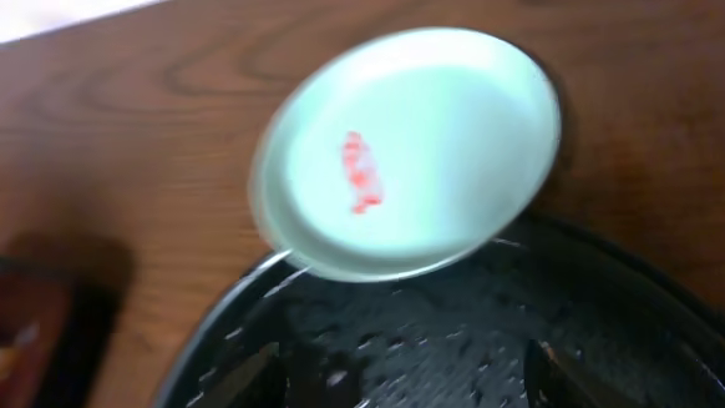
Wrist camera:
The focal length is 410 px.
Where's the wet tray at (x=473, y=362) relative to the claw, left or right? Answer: Right
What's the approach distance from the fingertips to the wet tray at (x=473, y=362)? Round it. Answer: 10 cm
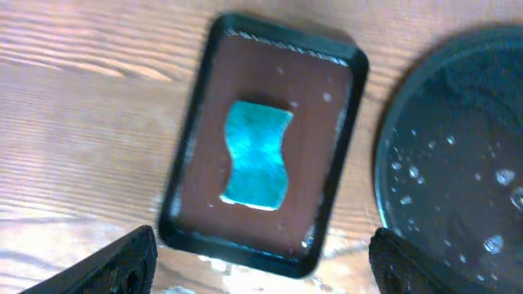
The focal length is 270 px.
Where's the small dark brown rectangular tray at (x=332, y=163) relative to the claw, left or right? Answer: Right
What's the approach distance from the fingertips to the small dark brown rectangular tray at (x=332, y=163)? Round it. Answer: 22 cm
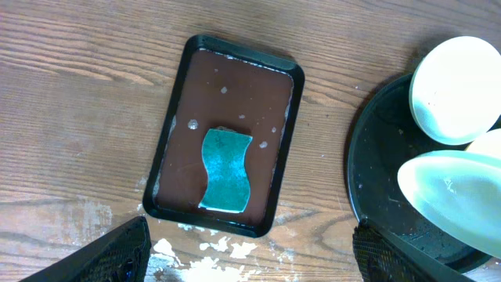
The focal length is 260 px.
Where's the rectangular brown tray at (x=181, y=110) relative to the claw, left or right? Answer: Left
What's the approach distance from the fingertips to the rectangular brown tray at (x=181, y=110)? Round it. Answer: 30 cm
